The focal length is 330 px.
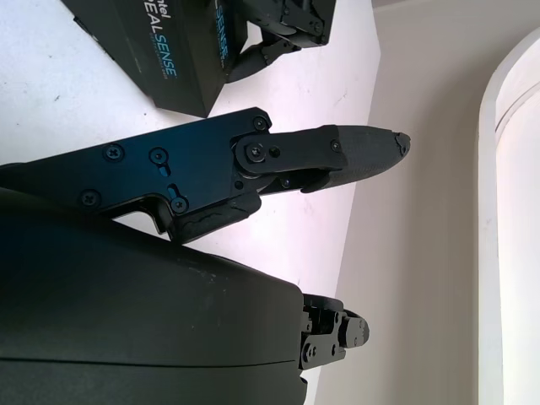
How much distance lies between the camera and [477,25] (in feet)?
3.972

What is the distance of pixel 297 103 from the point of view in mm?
492

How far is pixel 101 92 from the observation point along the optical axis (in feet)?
0.687

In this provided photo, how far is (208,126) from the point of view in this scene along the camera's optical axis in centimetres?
8.6

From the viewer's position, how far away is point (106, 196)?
0.234 feet

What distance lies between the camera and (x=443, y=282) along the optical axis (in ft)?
2.491

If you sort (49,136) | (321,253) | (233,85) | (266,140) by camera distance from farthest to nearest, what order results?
(321,253)
(233,85)
(49,136)
(266,140)

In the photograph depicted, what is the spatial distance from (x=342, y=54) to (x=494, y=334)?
1.928ft

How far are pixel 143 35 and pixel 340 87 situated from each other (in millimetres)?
563

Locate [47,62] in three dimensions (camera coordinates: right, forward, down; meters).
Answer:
(-0.126, 0.180, -0.077)

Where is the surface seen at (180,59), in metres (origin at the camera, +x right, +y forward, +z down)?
(-0.058, 0.196, -0.085)

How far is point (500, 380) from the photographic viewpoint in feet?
1.648

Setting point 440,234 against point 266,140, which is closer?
point 266,140

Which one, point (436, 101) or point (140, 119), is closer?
point (140, 119)

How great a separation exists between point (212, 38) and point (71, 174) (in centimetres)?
17.4

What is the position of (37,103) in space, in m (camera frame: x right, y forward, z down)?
(-0.129, 0.177, -0.054)

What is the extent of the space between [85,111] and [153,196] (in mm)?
162

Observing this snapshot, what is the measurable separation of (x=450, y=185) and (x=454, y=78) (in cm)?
45.3

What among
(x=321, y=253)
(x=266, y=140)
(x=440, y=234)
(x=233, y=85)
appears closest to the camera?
(x=266, y=140)

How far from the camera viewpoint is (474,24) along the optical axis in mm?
1218

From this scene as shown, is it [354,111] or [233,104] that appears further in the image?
[354,111]

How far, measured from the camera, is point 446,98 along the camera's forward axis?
3.518 feet

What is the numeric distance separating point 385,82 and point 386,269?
0.749 meters
